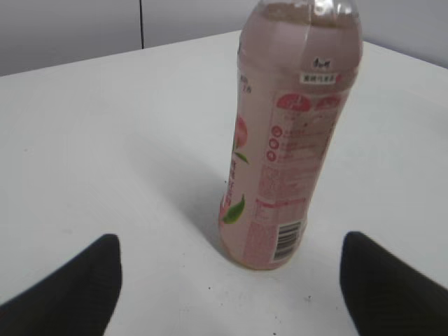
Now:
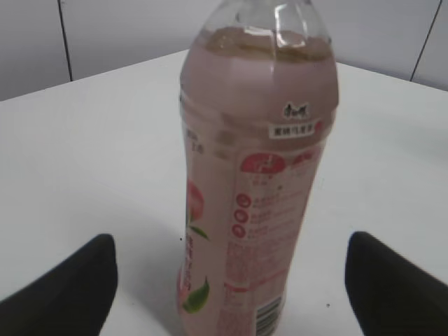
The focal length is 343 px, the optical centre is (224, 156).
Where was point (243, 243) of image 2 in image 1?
[274, 166]
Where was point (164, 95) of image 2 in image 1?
[222, 66]
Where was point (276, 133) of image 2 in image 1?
[305, 79]
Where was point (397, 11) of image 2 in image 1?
out of view
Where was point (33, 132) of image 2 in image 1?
[112, 87]
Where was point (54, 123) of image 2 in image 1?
[129, 81]
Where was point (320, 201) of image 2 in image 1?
[353, 169]
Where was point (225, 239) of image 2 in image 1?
[260, 162]
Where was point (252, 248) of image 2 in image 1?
[280, 171]
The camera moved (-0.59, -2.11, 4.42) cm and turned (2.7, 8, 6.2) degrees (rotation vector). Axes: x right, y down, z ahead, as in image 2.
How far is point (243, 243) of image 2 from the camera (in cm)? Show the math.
In image 1: (274, 166)
Lens distortion: small
Without the rotation = (274, 166) rotated by (-2.7, -8, -6.2) degrees = (228, 179)
Disparity in y = 179 - 243 = -64 px
Pixels from centre = 179 - 156 = 23 px
Depth = (focal length × move down - pixels from centre × move ahead) / disparity = (343 × (-2.11) - 23 × 4.42) / (-64) = (-723.73 - 101.66) / (-64) = -825.39 / (-64) = 12.9 cm
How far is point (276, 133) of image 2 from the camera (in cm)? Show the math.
In image 1: (305, 79)
Lens distortion: small
Without the rotation = (305, 79) rotated by (-2.7, -8, -6.2) degrees = (248, 92)
Disparity in y = 92 - 133 = -41 px
Pixels from centre = 92 - 156 = -64 px
Depth = (focal length × move down - pixels from centre × move ahead) / disparity = (343 × (-2.11) - (-64) × 4.42) / (-41) = (-723.73 - (-282.88)) / (-41) = -440.85 / (-41) = 10.8 cm
